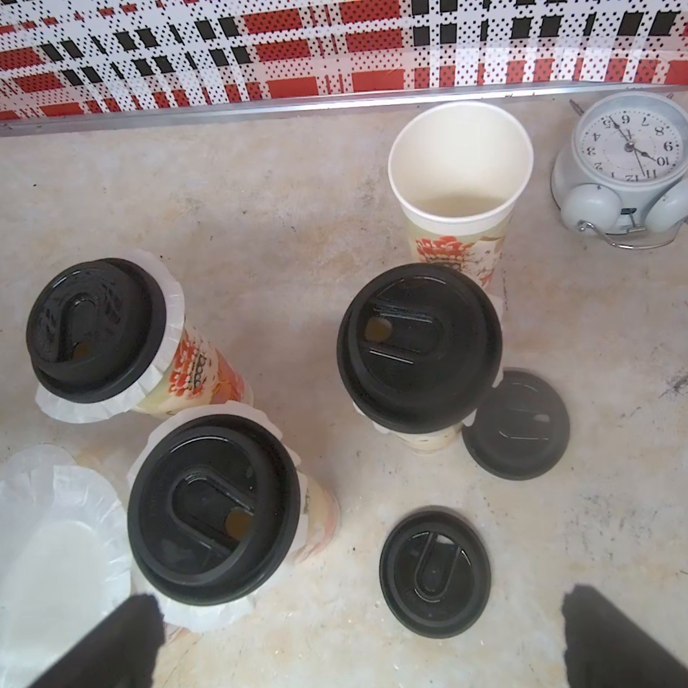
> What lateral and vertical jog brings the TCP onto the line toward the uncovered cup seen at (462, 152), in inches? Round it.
3 inches to the right, 3 inches up
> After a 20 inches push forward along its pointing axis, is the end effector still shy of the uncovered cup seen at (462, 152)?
no
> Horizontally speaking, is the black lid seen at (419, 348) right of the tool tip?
yes
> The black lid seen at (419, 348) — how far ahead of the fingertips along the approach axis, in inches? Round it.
roughly 6 inches
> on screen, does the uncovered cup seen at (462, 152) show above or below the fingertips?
above
